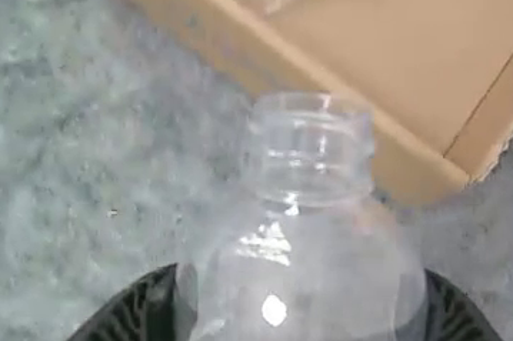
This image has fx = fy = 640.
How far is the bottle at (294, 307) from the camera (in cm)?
11.6
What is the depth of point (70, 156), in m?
0.238
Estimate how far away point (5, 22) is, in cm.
24.4
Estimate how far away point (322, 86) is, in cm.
20.2
